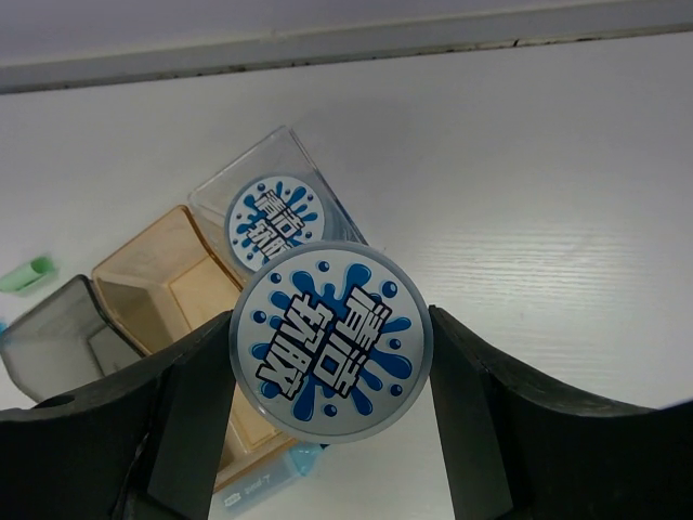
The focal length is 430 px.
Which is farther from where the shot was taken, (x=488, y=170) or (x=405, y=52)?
(x=405, y=52)

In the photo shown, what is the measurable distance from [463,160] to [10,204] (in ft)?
1.297

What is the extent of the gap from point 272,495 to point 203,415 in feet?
0.732

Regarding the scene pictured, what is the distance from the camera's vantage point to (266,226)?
246 mm

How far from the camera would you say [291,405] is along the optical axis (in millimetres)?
128

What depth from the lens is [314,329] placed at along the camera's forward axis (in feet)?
0.418

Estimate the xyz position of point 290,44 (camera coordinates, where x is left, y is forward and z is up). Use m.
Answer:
(0.049, 0.359, 0.184)

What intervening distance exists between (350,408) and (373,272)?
41 millimetres

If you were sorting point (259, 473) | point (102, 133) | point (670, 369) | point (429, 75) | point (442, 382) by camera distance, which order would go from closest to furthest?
point (442, 382)
point (670, 369)
point (259, 473)
point (429, 75)
point (102, 133)

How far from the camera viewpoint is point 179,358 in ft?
0.323

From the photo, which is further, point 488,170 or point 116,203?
point 116,203

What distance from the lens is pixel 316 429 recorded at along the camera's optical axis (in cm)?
12.8

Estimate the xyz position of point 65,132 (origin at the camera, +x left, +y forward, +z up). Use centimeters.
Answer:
(25.5, 38.0, 11.7)

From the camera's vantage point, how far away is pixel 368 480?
28.2cm

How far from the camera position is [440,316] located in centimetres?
13.3

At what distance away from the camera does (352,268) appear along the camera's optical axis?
0.423 feet

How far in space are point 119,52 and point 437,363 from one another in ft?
1.434

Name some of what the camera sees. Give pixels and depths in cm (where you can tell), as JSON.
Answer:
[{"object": "dark grey box", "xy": [54, 341], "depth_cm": 30.6}, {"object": "blue-and-white roll", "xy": [331, 341], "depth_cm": 12.8}, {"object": "tan box", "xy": [179, 287], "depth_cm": 33.1}, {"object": "clear box", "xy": [240, 160]}]
